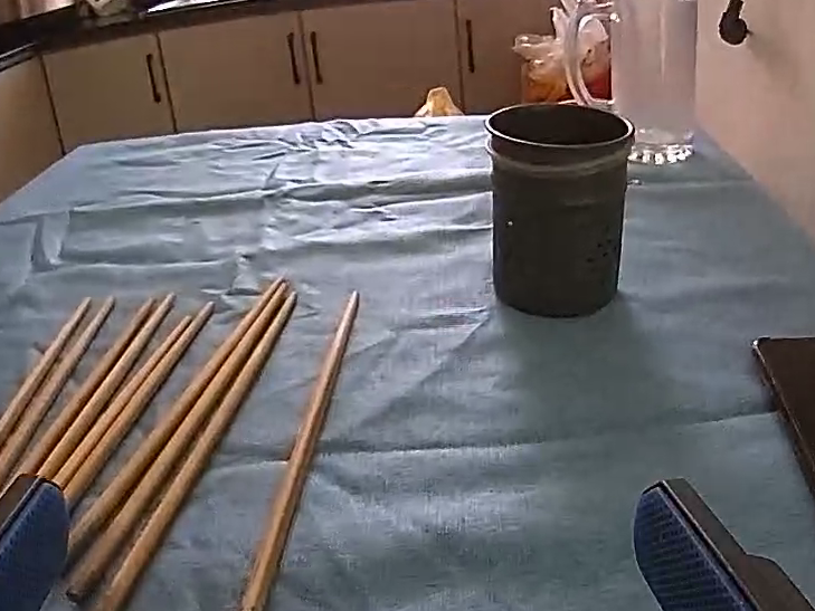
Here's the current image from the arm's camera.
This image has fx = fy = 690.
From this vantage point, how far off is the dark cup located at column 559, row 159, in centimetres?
32.2 centimeters
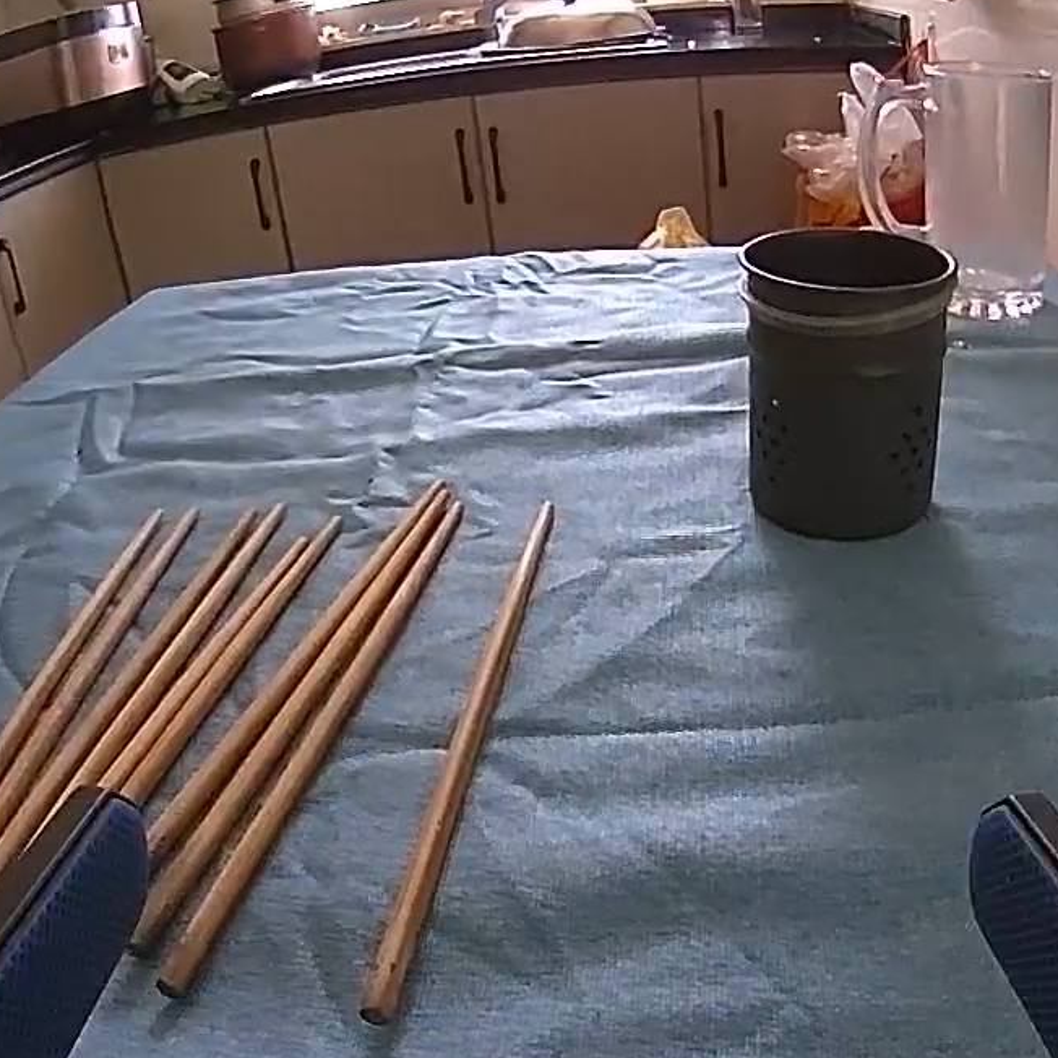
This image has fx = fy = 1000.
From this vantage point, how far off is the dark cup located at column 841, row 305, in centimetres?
31.8 centimeters
